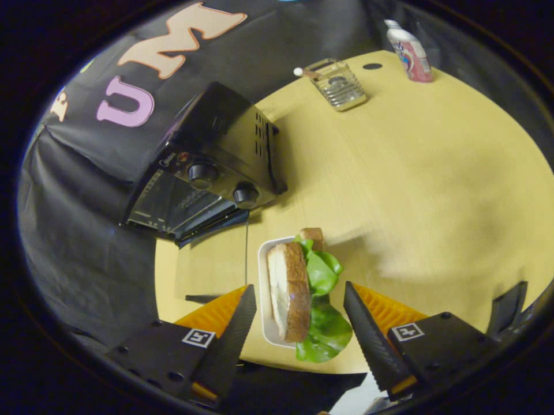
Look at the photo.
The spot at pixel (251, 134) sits 29.0 cm from the camera.
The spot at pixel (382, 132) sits 24.8 cm from the camera.
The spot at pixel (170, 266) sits 52.4 cm from the camera.
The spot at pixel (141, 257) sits 66.7 cm from the camera.
